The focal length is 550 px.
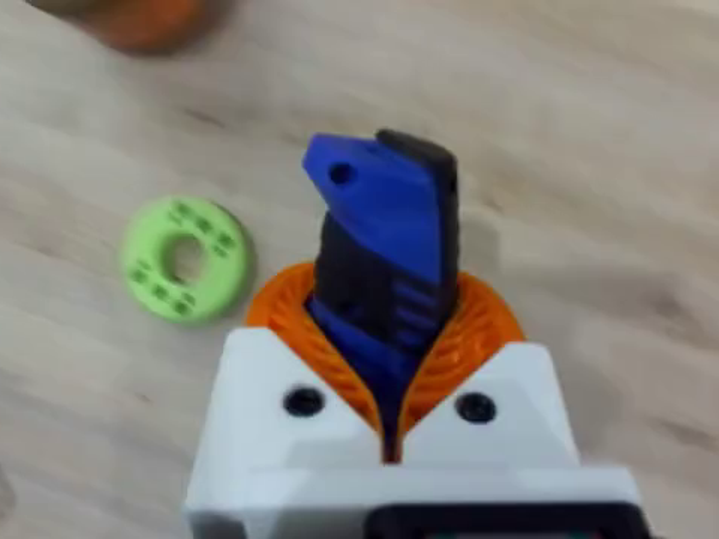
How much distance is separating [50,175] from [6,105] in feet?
0.23

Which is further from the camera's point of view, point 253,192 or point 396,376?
point 253,192

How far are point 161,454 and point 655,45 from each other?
47.9 centimetres

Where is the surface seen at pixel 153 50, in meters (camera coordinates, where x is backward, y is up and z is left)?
(-0.431, 0.172, 0.160)

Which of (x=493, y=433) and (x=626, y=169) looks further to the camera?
(x=626, y=169)

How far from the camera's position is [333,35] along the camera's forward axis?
0.42m

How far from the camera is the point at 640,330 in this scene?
39.0 cm

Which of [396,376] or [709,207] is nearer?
[396,376]

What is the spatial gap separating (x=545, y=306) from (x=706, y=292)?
4.55 inches

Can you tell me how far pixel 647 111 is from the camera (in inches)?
15.74

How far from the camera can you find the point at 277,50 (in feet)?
1.39

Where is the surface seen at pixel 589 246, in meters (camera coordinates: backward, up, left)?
(-0.397, 0.017, -0.169)

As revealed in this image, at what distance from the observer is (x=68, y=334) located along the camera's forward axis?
0.42m

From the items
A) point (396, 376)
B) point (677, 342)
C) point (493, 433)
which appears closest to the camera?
point (493, 433)

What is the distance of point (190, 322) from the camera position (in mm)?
416

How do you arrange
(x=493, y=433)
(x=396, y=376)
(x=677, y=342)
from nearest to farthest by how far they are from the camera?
(x=493, y=433), (x=396, y=376), (x=677, y=342)

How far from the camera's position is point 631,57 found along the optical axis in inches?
15.86

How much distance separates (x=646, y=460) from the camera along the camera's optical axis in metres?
0.38

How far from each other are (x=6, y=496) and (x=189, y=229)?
24.3cm

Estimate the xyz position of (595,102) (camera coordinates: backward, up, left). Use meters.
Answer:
(-0.403, 0.126, -0.177)

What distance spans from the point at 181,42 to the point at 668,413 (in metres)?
0.46

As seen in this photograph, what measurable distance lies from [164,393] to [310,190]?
0.19 meters

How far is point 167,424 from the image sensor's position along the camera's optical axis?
0.41m
